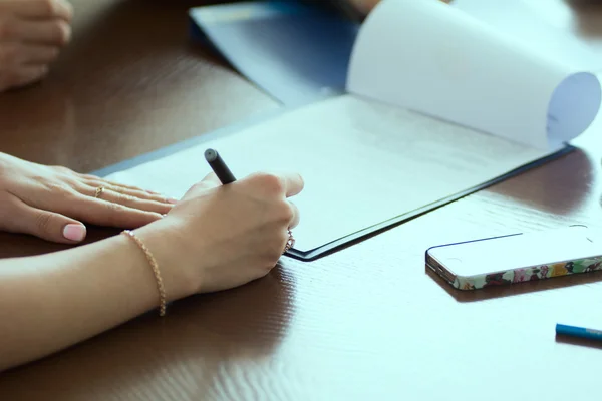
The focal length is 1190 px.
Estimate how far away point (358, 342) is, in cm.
69.3
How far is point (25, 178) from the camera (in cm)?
82.4
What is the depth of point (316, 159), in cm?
92.7
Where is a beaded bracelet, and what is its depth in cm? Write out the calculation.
Position in the image: (154, 270)
Edges: (128, 230), (165, 314)
Apparent size = sqrt((165 - 128)**2 + (314 - 230)**2) = 92 px
Physical size ~ 5.6 cm
Depth = focal length * physical size / apparent size = 1190 * 5.6 / 92 = 72.4 cm
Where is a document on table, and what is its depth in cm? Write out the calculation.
Position in the image: (348, 164)
Edges: (107, 176), (556, 149)
Apparent size = sqrt((556 - 107)**2 + (176 - 149)**2) = 450 px
Physical size ~ 35.1 cm
Depth = focal length * physical size / apparent size = 1190 * 35.1 / 450 = 92.8 cm
